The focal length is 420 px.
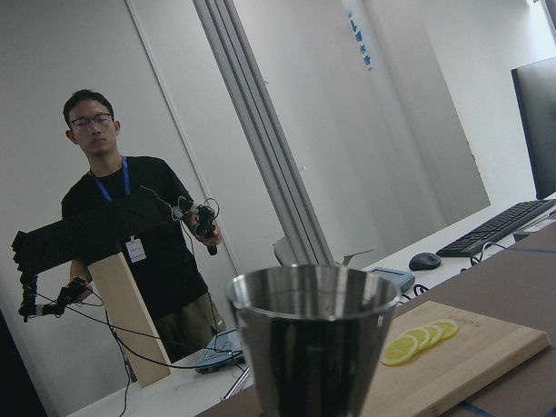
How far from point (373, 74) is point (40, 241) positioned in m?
2.099

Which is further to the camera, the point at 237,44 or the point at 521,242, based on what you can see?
the point at 521,242

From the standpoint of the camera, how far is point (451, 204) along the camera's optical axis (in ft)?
8.491

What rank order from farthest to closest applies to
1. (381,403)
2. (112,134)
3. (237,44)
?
(112,134) > (237,44) > (381,403)

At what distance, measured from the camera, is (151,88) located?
2583 millimetres

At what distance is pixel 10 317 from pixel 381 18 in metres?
2.733

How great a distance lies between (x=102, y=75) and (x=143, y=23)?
416 millimetres

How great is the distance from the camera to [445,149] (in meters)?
2.496

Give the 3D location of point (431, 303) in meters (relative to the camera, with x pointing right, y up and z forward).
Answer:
(0.261, -0.162, 0.716)

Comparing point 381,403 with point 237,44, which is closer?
point 381,403

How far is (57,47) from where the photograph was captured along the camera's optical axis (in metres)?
2.470

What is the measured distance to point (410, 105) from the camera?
260.3 centimetres

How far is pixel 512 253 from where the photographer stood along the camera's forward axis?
0.835 m

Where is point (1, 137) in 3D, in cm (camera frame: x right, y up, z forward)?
(-156.5, 40.1, 237.9)

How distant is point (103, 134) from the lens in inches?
69.29

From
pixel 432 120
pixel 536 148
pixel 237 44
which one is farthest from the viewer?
pixel 432 120

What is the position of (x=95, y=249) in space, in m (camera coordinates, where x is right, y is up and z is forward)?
(-0.530, -0.119, 1.227)

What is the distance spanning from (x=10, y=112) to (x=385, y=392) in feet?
8.605

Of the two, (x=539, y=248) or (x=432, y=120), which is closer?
(x=539, y=248)

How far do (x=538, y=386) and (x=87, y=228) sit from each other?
45.10 inches

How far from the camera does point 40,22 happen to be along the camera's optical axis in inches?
96.57

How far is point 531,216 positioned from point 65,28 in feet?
8.495

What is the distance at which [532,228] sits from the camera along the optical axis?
1.034m
